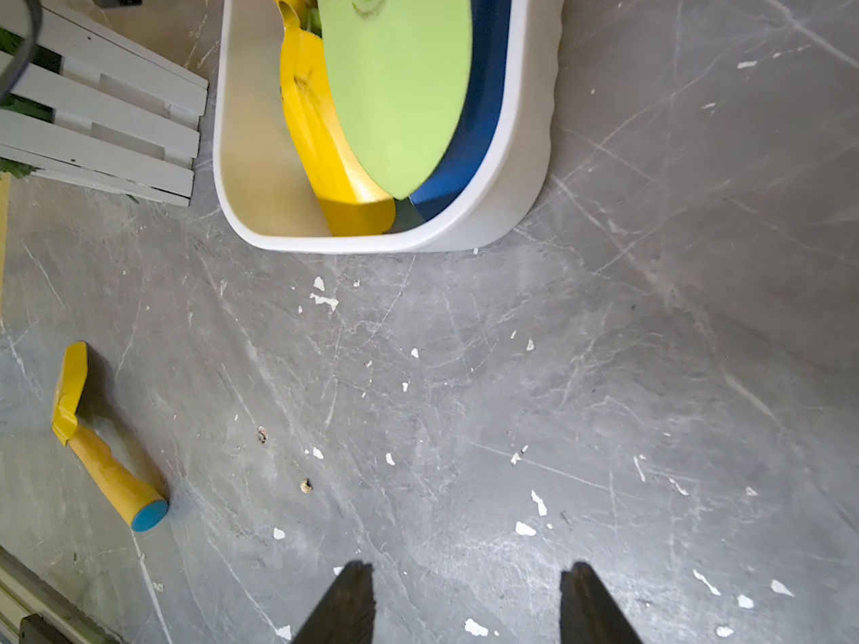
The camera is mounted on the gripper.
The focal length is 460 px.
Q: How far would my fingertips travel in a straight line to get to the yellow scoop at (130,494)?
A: 0.345 m
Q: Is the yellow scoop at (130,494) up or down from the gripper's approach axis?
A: down
